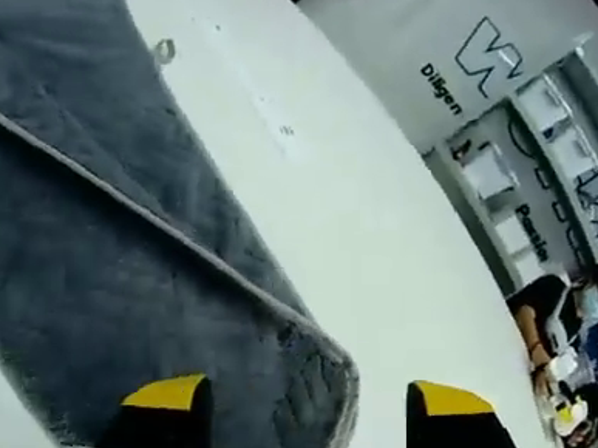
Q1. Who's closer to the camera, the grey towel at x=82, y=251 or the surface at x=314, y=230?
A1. the grey towel at x=82, y=251

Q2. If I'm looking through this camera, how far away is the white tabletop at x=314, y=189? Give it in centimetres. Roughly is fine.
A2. 33 centimetres

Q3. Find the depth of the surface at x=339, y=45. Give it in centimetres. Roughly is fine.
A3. 242 centimetres

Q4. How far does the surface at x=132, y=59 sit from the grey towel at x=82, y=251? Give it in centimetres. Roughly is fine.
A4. 19 centimetres

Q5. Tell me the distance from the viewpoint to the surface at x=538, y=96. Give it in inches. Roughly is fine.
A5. 54 inches

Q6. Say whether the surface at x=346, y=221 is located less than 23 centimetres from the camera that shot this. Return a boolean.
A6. false

